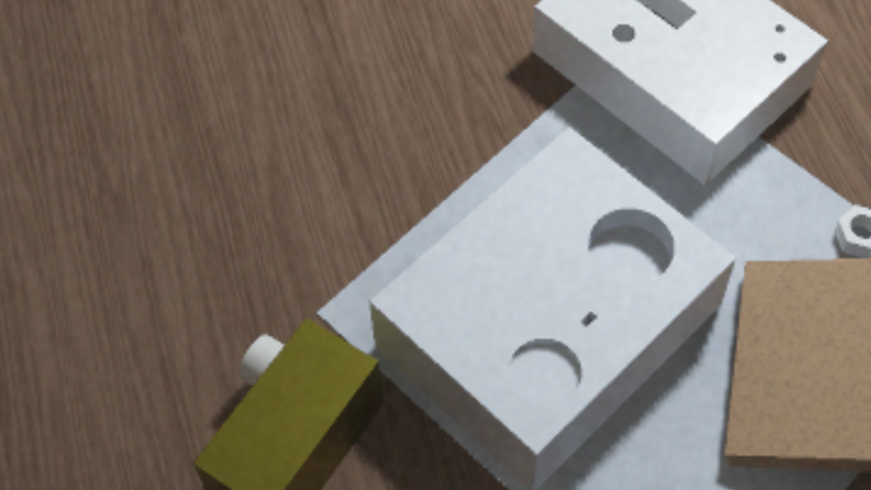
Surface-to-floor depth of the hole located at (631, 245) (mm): 20
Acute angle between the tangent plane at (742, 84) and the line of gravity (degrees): 90
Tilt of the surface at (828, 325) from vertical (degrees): 67
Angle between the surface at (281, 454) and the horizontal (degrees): 0
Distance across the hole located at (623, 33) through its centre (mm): 15
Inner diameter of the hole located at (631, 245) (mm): 48
